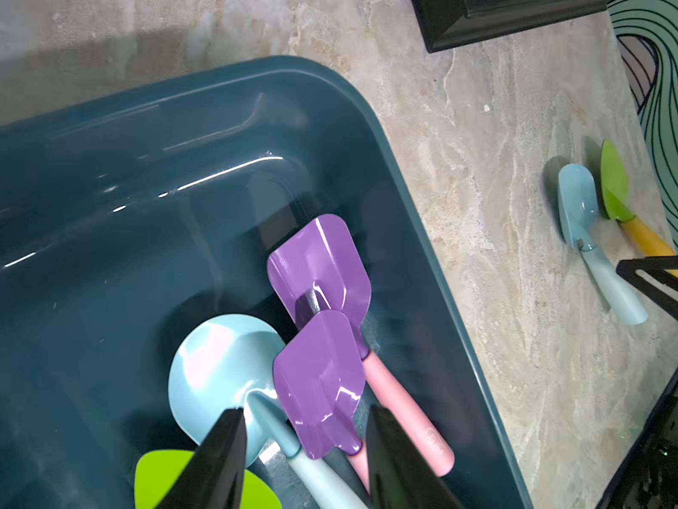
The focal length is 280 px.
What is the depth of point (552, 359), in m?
0.306
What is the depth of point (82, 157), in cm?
12.3
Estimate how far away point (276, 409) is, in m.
0.183
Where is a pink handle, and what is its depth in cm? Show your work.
Pixel: (392, 395)
Edge pixels: (364, 358), (450, 470)
Apparent span = sqrt((450 - 364)^2 + (470 - 358)^2) = 141 px
Actual span: about 10.0 cm
Depth = focal length * actual span / apparent span = 280 * 10.0 / 141 = 19.9 cm
